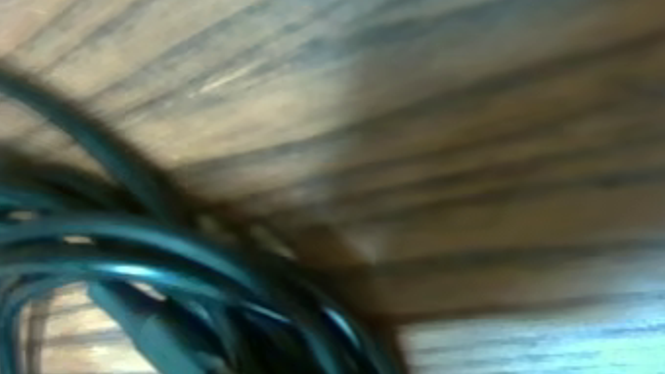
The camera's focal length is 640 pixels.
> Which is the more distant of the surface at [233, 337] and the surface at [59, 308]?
the surface at [59, 308]
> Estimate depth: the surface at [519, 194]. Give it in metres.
0.088 m
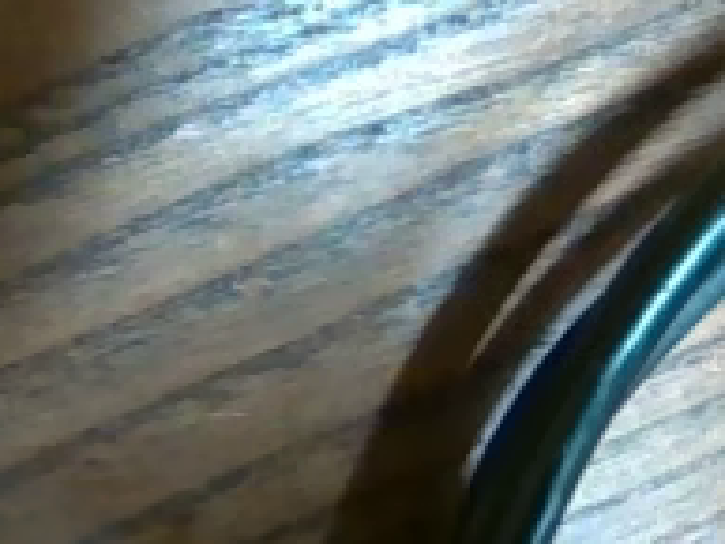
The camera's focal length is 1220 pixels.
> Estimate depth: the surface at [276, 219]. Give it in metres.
0.082 m
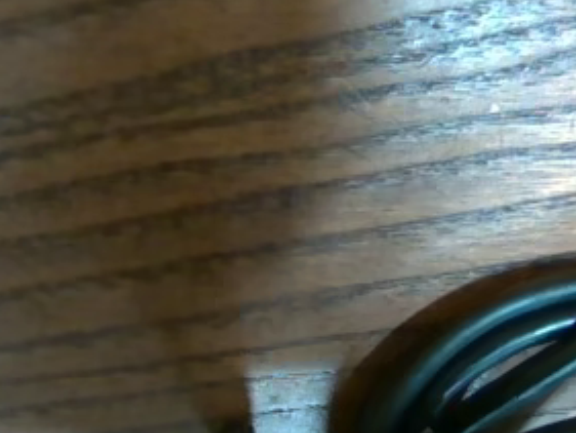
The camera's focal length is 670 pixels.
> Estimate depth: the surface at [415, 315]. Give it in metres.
0.091 m
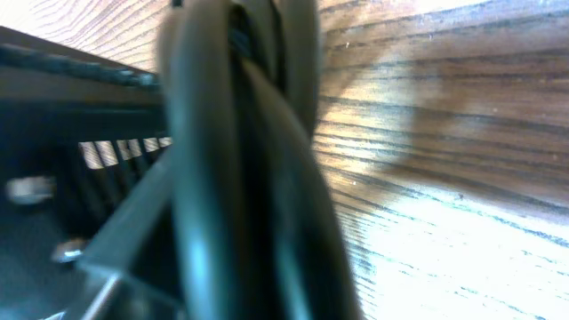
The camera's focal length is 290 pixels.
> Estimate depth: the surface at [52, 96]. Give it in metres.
0.060 m
